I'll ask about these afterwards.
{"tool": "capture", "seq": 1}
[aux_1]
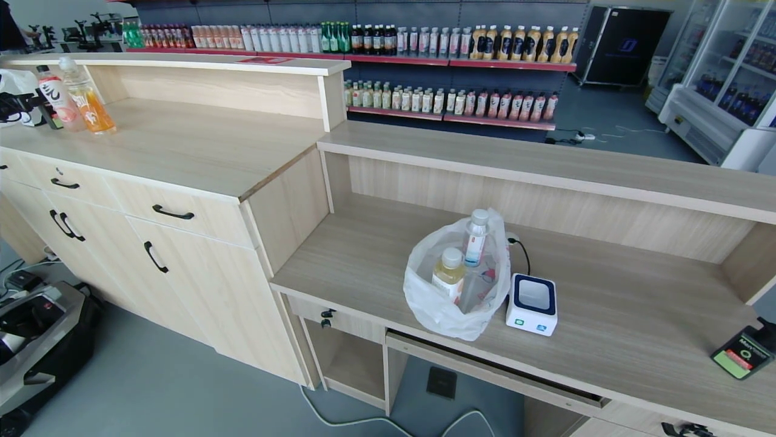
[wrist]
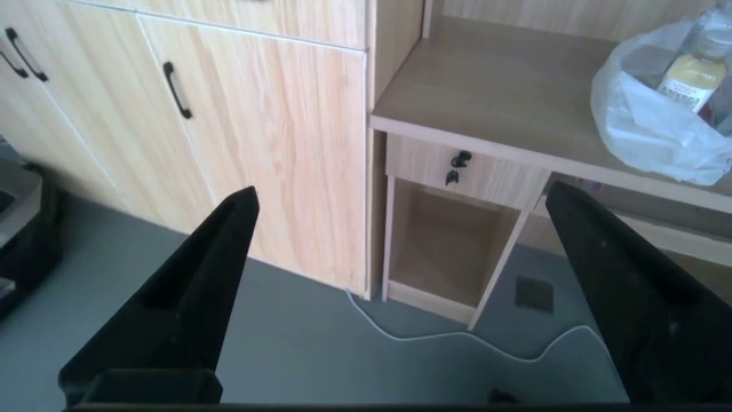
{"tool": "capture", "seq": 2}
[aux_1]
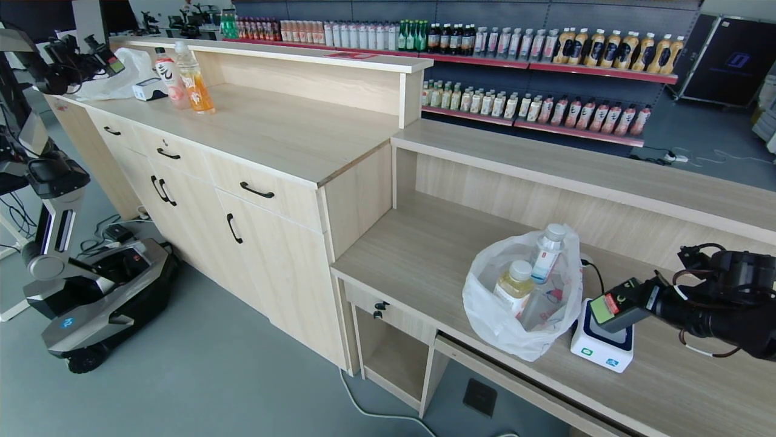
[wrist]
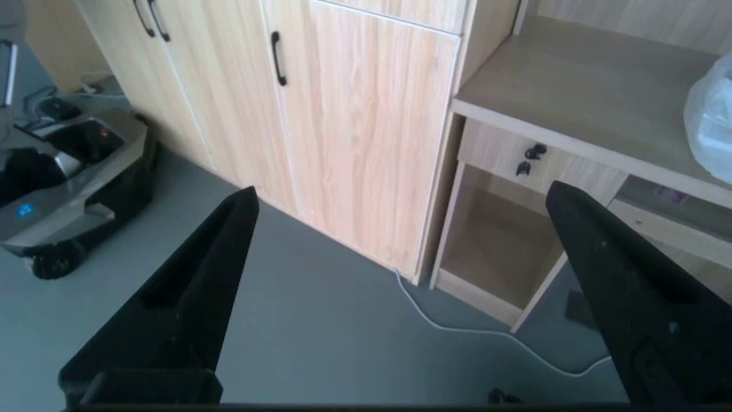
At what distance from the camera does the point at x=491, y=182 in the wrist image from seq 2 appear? 103.9 cm
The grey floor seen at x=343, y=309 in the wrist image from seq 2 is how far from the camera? 94.8 cm
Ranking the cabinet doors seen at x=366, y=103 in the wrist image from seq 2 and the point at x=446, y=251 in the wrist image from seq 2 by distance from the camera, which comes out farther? The point at x=446, y=251 in the wrist image from seq 2
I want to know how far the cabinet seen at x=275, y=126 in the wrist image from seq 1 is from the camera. 63.0 cm
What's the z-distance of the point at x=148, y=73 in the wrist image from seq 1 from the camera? 64.4 cm
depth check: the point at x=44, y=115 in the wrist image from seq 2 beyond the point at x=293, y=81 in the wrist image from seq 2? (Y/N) Y
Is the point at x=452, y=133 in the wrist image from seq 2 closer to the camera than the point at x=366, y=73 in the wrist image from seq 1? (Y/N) N
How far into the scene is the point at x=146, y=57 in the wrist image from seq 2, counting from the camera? 95.1 cm
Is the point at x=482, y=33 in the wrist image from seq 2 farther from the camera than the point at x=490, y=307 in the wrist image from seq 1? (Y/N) N
